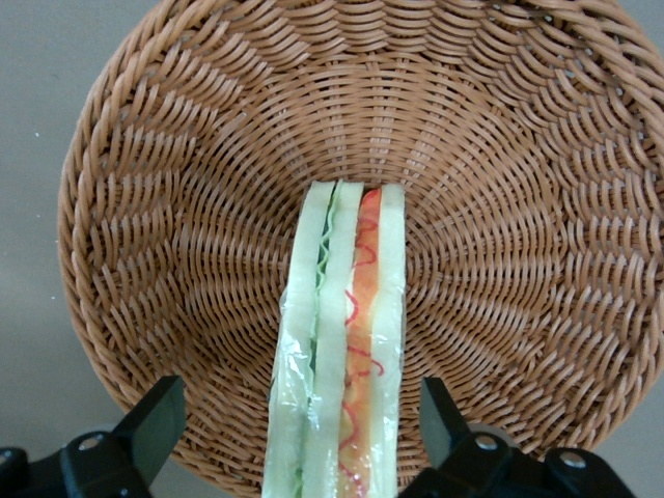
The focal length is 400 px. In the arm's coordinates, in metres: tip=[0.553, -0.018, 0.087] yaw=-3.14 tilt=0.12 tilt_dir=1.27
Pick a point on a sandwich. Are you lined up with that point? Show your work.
Sandwich: pixel (342, 363)
Going straight down, the gripper lands at: (304, 383)
Gap right in the image ≈ 0.016 m
Gap up in the image ≈ 0.011 m
Image right, in the arm's axes = (cos(yaw), sin(yaw)) = (cos(-3.14), sin(-3.14)) = (-1.000, -0.002)
Image up, in the arm's axes = (-sin(yaw), cos(yaw)) = (0.002, -1.000)
Move = gap right * image right + gap up * image up = 0.016 * (-1.000, -0.002) + 0.011 * (0.002, -1.000) = (-0.016, -0.011) m
Target = tip + move = (0.553, -0.018) + (-0.016, -0.011) = (0.537, -0.029) m
Length of the move = sqrt((-0.016)^2 + (-0.011)^2) = 0.019 m
Lined up (within 0.02 m)? 0.019 < 0.02, so yes
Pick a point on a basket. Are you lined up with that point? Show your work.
Basket: pixel (187, 208)
Going straight down, the gripper lands at: (304, 383)
Gap right in the image ≈ -0.071 m
Gap up in the image ≈ 0.059 m
Image right, in the arm's axes = (cos(yaw), sin(yaw)) = (cos(-3.14), sin(-3.14)) = (-1.000, -0.002)
Image up, in the arm's axes = (-sin(yaw), cos(yaw)) = (0.002, -1.000)
Move = gap right * image right + gap up * image up = -0.071 * (-1.000, -0.002) + 0.059 * (0.002, -1.000) = (0.071, -0.059) m
Target = tip + move = (0.553, -0.018) + (0.071, -0.059) = (0.624, -0.077) m
Length of the move = sqrt(0.071^2 + (-0.059)^2) = 0.092 m
Lined up (within 0.02 m)? 0.092 >= 0.02, so no
